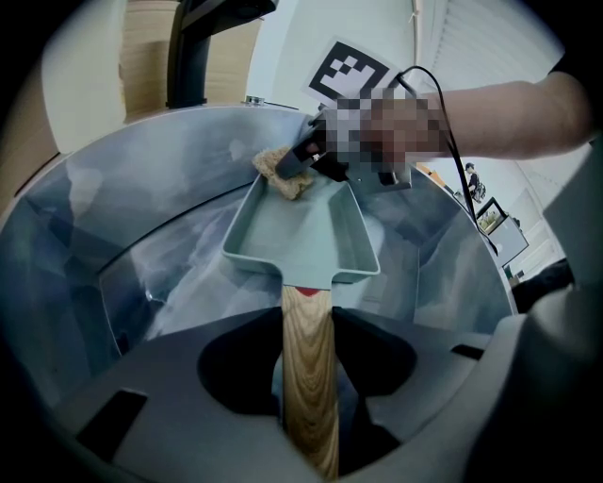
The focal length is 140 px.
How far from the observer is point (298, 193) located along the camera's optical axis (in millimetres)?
238

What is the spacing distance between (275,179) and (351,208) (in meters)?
0.131

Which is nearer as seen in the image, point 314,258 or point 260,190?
point 314,258

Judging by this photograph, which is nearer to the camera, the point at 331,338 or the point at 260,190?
the point at 331,338

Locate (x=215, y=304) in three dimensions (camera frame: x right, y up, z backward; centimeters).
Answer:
(-8.5, -6.2, -11.5)

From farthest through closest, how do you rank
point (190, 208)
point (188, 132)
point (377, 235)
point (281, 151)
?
point (377, 235) > point (281, 151) > point (190, 208) > point (188, 132)

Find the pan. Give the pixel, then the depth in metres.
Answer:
(301, 236), 0.194 metres

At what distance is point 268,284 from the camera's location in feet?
0.466

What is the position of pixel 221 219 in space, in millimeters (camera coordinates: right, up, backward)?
(-117, 28, -183)

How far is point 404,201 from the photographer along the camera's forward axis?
0.222 metres

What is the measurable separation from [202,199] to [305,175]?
0.165 meters

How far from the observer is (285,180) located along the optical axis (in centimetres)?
21.8

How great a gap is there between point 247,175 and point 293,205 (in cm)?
10.0

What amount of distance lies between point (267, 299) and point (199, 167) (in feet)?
0.600

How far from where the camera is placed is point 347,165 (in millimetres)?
157

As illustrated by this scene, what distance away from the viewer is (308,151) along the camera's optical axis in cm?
15.4

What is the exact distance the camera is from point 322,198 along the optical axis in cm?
26.3

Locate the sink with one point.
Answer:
(113, 245)

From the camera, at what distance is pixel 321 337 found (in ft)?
0.269
